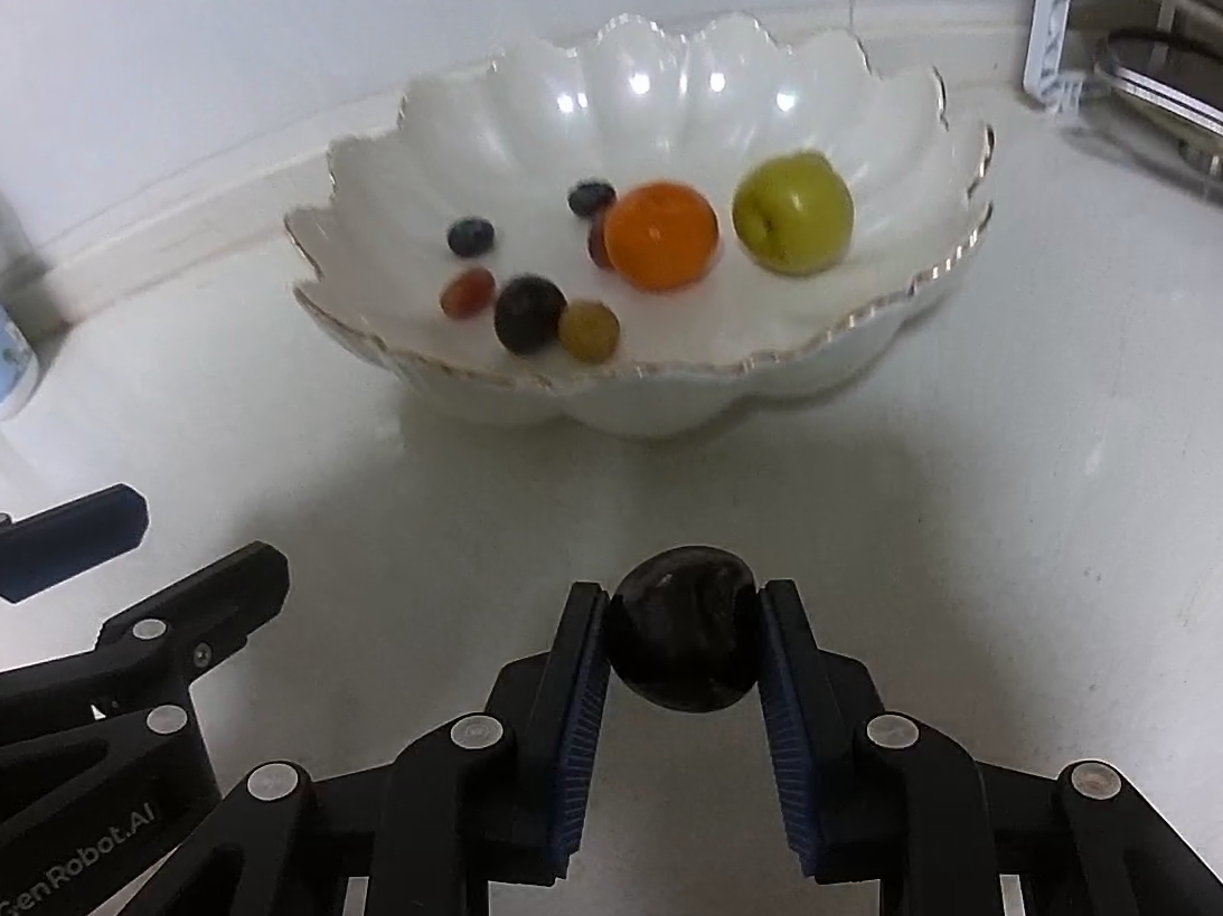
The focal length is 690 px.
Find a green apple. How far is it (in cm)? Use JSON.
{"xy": [792, 204], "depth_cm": 25.0}
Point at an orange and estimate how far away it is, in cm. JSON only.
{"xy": [661, 234], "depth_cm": 25.9}
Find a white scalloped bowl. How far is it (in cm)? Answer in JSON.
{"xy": [643, 103], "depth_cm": 35.0}
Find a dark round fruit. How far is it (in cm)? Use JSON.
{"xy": [680, 623], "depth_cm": 11.0}
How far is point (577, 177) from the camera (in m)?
0.34
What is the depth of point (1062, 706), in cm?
16.3
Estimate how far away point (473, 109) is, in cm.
32.9
